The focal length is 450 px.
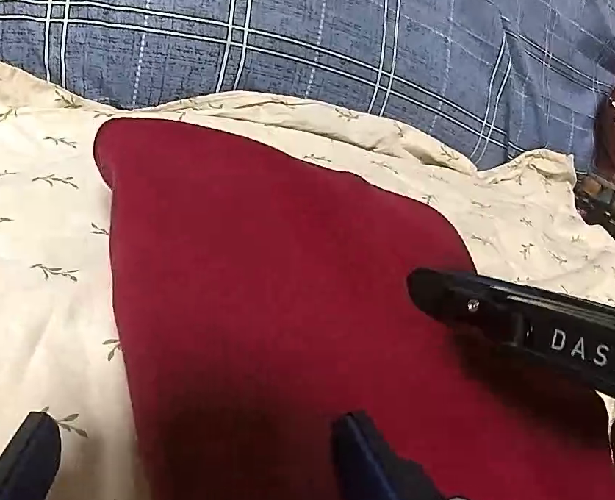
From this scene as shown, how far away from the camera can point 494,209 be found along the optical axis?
427mm

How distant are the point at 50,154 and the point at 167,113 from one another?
0.106 metres

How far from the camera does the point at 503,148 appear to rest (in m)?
0.526

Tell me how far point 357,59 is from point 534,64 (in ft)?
0.934

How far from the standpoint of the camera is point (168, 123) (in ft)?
0.637

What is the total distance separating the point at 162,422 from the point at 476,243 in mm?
296

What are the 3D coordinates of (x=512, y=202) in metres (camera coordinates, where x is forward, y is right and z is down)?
(0.460, 0.227, -0.055)

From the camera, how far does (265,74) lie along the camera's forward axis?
1.252 ft

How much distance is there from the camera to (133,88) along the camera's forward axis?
1.129 ft

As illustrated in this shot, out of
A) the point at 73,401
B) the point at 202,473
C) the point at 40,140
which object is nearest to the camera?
the point at 202,473

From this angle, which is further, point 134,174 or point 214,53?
point 214,53

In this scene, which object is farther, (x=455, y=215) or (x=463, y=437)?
(x=455, y=215)

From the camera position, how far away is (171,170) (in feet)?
0.558

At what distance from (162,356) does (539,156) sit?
1.956 feet

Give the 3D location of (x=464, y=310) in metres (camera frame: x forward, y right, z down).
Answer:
(0.165, 0.061, 0.021)

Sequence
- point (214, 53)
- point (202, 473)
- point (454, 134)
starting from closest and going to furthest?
point (202, 473)
point (214, 53)
point (454, 134)

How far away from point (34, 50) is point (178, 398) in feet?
1.041

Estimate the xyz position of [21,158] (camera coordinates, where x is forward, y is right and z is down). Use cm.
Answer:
(25.0, -18.3, -6.5)

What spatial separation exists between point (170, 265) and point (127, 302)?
0.019 m

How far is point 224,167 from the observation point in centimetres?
18.5

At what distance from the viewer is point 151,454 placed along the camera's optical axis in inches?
3.99

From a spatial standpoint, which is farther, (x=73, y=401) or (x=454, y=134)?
(x=454, y=134)

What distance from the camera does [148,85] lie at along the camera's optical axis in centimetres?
34.7
